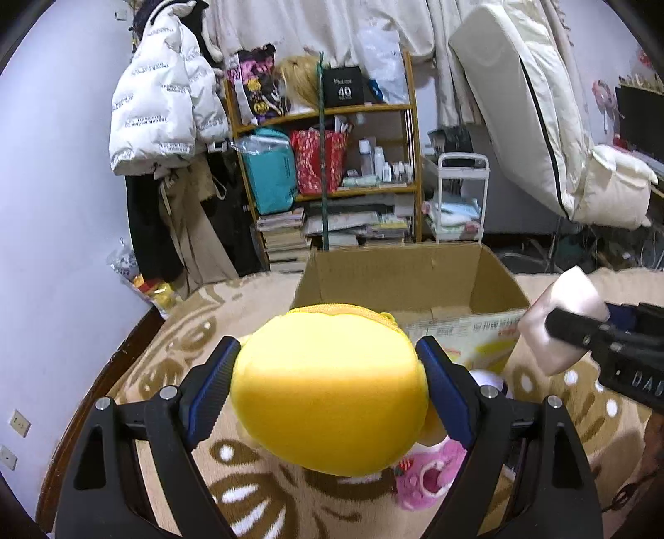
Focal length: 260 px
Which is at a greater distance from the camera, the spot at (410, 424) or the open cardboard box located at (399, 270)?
the open cardboard box located at (399, 270)
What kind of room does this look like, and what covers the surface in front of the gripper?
It looks like a cluttered bedroom, with a beige and brown floral blanket covering the surface.
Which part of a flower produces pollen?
The anther
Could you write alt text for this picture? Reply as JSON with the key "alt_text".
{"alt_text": "A black gripper holds a puffy yellow object above a floral blanket, with an open cardboard box and a cluttered shelf behind it."}
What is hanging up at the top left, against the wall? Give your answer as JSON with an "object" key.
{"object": "white puffer jacket"}
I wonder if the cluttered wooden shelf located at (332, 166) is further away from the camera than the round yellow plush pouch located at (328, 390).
yes
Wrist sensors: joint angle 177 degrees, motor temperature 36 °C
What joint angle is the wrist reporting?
177 degrees
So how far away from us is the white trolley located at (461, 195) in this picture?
approx. 997 mm
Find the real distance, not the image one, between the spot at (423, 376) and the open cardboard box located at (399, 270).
approx. 262 mm
